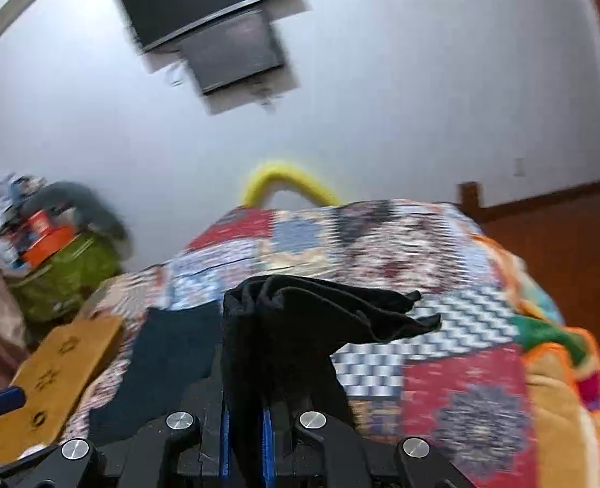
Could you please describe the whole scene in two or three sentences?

A gripper holds up a piece of black fabric in front of a bed-like surface spread with a colourful patchwork cover. Behind it is a plain pale wall with dark, screen-like panels mounted near the top and a curved yellow object below them. Assorted items are piled on the left, and a reddish-brown floor is visible on the right.

The point at (279, 384) — depth?

9.5 cm

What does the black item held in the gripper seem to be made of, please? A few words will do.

Soft, dark fabric

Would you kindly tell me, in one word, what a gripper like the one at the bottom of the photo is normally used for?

Grasping

Find the depth of the patchwork quilt located at (460, 392).

34.2 cm

